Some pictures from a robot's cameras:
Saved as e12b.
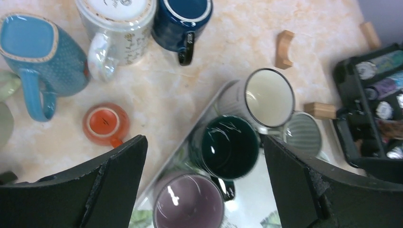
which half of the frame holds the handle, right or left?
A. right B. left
B

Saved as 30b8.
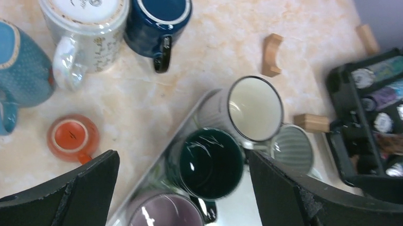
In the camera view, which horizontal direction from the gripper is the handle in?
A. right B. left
B

